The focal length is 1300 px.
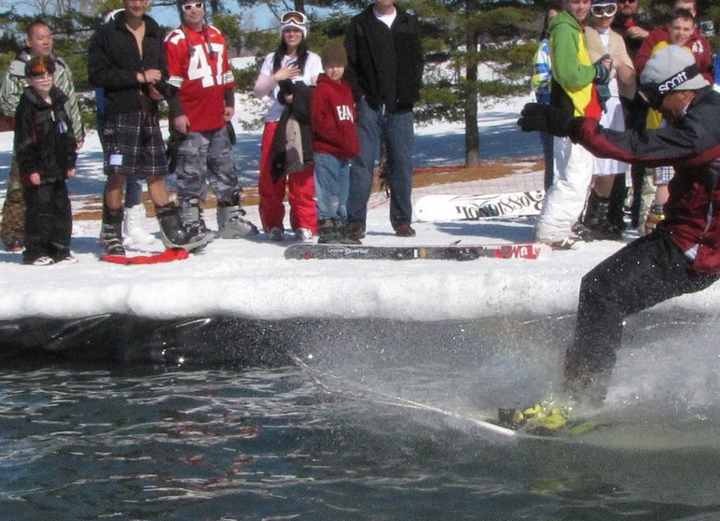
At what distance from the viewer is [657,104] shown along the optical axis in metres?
6.11

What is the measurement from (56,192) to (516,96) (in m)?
21.6

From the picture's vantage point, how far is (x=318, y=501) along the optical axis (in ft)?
17.3

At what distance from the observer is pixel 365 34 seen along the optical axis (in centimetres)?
1033

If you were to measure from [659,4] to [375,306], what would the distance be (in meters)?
20.2

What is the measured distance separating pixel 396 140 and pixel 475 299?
105 inches

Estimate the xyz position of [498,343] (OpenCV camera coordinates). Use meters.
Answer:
(0.84, 0.50, 7.78)

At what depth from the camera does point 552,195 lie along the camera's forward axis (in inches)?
384

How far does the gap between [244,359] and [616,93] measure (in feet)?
13.6

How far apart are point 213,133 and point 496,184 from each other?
685 cm

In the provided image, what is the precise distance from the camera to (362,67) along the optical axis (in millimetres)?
10371

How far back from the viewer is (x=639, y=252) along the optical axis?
616 centimetres

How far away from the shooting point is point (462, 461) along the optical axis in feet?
18.6

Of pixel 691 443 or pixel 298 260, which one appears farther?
pixel 298 260

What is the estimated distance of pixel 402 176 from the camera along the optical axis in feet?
35.3

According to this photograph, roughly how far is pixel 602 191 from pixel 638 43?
123 centimetres

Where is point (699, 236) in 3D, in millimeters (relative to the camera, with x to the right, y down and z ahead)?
(1613, -114, 6045)

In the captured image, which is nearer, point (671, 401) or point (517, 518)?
point (517, 518)

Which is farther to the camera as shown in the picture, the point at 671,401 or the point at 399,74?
the point at 399,74

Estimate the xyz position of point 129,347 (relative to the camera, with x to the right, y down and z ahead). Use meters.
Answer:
(-1.43, 0.55, 8.27)

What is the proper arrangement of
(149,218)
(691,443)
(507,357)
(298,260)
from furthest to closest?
(149,218) → (298,260) → (507,357) → (691,443)

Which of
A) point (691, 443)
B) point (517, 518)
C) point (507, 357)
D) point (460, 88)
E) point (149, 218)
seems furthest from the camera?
point (460, 88)

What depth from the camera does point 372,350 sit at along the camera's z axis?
789cm
